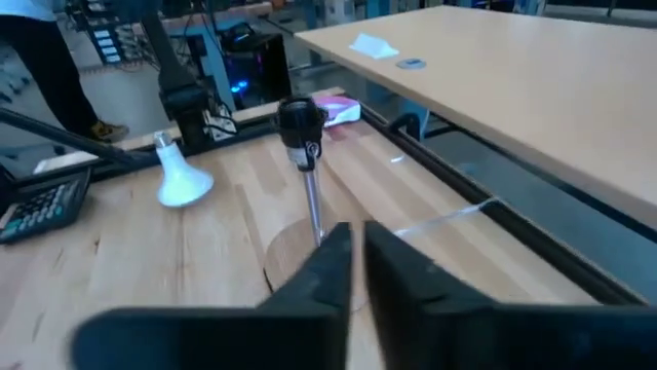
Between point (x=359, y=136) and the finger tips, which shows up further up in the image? Point (x=359, y=136).
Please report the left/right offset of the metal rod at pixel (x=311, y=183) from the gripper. 3.0 centimeters to the left.
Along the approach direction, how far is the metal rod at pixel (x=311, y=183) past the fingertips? 22.5 centimeters.
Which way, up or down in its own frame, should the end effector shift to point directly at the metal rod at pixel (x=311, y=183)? Down.
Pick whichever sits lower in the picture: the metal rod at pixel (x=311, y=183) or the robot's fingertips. The robot's fingertips.
